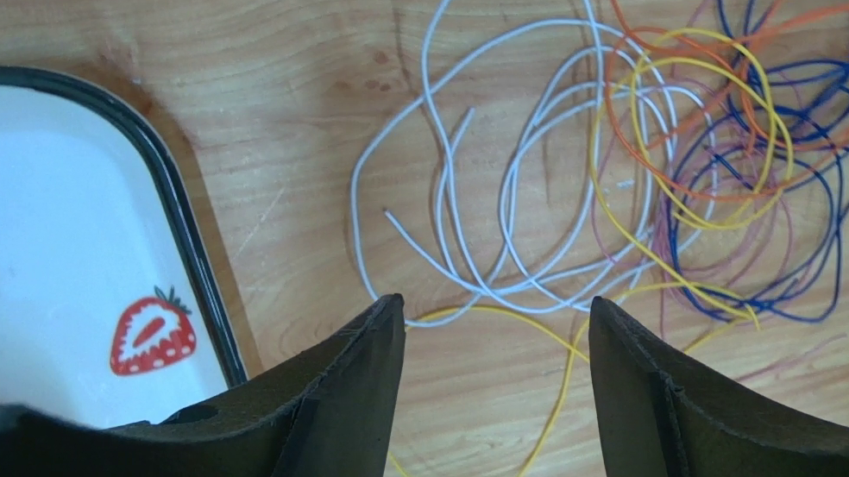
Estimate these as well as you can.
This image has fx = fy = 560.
**Question:** How far is the strawberry-print tray seen at <86, 335> from where the fingertips are?
**Answer:** ~17.9 cm

